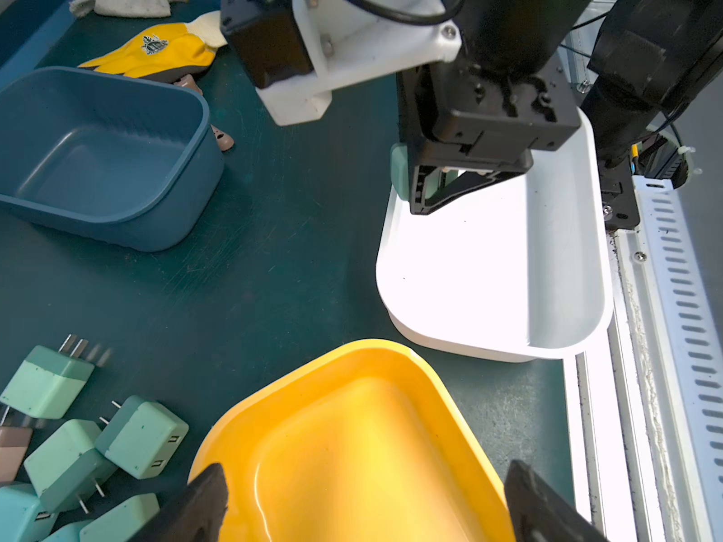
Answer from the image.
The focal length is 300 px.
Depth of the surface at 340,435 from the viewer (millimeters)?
224
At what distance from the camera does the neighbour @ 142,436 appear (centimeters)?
21.2
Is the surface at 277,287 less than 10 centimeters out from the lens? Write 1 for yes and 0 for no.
0
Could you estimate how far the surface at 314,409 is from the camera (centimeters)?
22.8
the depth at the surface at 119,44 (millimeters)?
462
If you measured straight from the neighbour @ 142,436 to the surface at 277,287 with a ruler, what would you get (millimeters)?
142
